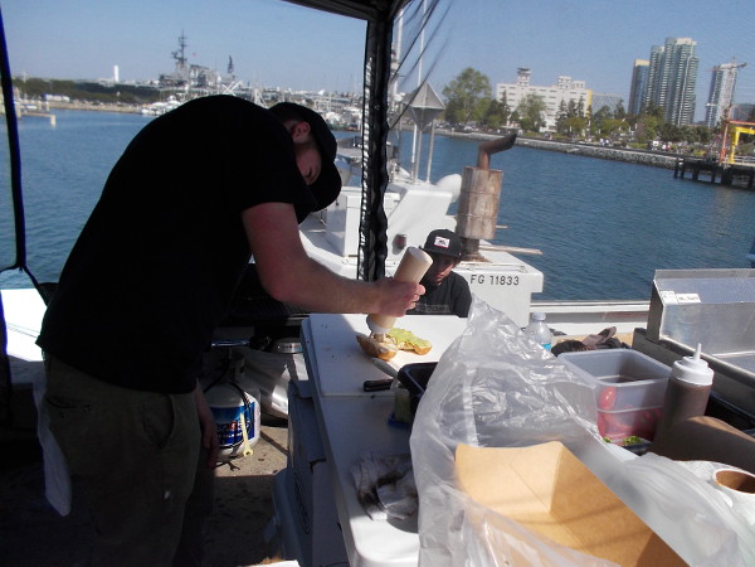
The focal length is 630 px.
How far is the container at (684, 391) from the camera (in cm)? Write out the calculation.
Edge pixels: (700, 344), (656, 438)
Real size: about 17.2 cm
Size in pixels = sqrt((700 - 656)^2 + (438 - 344)^2) = 104 px
Distance from the camera = focal length * real size / size in pixels = 630 * 17.2 / 104 = 104.2 cm
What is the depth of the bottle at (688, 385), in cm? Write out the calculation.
Edge pixels: (700, 344), (656, 438)
Real size: about 17.1 cm
Size in pixels = sqrt((700 - 656)^2 + (438 - 344)^2) = 104 px
Distance from the camera = focal length * real size / size in pixels = 630 * 17.1 / 104 = 103.6 cm
